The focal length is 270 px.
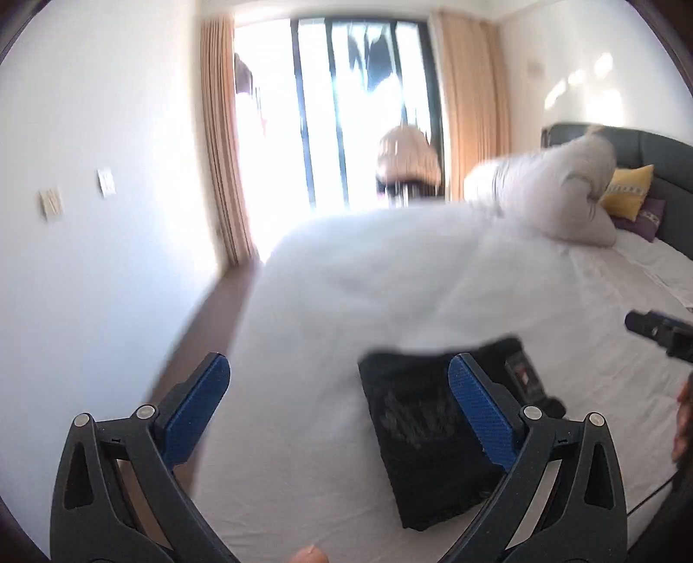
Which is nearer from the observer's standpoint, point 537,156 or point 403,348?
point 403,348

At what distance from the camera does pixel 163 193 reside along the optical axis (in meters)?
1.261

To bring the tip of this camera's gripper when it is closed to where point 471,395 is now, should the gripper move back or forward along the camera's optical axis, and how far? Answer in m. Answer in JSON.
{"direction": "back", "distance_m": 0.040}

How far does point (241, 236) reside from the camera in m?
2.397

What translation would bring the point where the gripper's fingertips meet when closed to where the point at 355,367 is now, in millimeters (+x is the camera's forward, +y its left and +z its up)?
(220, -22, -84)

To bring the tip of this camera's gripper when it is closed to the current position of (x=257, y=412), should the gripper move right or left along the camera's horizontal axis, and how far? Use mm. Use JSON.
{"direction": "left", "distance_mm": 99}

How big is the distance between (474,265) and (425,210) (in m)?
0.581

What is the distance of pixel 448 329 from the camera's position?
409mm

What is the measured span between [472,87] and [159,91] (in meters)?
2.727

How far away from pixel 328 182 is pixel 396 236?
2.327 m

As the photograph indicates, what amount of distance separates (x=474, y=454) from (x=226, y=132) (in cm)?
251.7

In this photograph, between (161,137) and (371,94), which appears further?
(371,94)

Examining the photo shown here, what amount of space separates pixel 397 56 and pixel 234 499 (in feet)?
11.690

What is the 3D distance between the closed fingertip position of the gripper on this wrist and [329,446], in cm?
18.7

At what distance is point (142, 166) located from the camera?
3.363 feet

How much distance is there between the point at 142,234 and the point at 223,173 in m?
1.188

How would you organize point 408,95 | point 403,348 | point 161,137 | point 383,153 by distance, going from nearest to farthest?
1. point 403,348
2. point 161,137
3. point 383,153
4. point 408,95

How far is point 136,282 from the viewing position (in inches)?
40.95

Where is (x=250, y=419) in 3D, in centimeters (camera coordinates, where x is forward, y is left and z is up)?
(27.8, 10.7, -16.6)

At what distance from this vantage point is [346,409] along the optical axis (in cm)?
29.0

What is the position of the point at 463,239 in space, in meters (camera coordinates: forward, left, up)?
(0.776, -0.390, 0.131)

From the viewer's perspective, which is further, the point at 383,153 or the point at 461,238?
the point at 383,153

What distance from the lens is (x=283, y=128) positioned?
2.580m

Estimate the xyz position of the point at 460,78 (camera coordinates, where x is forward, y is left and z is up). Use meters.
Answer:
(1.906, -1.202, 2.021)

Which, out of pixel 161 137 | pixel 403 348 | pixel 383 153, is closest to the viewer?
pixel 403 348

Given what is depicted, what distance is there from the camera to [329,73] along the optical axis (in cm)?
235.0

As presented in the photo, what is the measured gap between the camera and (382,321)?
1.450 ft
